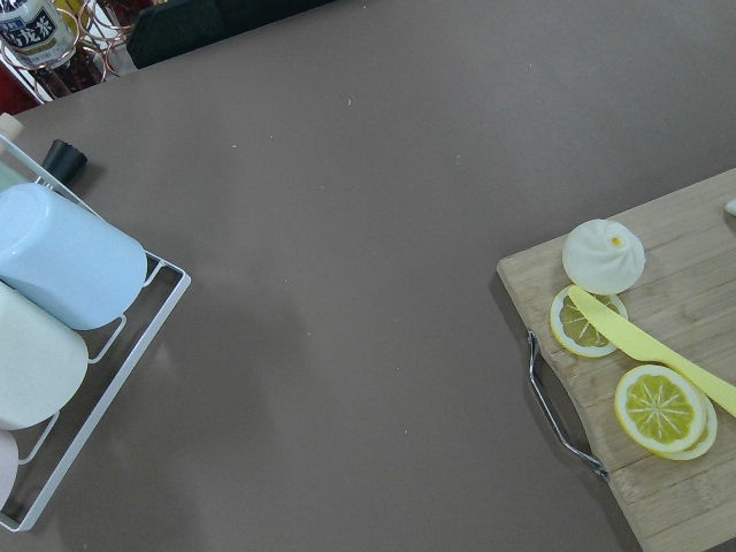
Operator: Please tell me the depth of the point at (665, 360) as seen from the camera. Tell me briefly.
Robot: Its depth is about 38 centimetres.
Operator: Please tell me the depth of the point at (662, 323) as seen from the camera. Tell me briefly.
Robot: Its depth is about 41 centimetres.
Operator: Please tell me the depth of the point at (243, 508) as seen from the camera. Tell me briefly.
Robot: Its depth is about 39 centimetres.
Operator: Please tell me the depth of the point at (320, 404) as seen from the camera. Tell me briefly.
Robot: Its depth is about 42 centimetres.
Operator: Please tell me the depth of the point at (665, 189) as seen from the camera. Tell me briefly.
Robot: Its depth is about 46 centimetres.
Operator: Please tell me the depth of the point at (421, 323) as seen from the camera. Tell me briefly.
Robot: Its depth is about 44 centimetres.
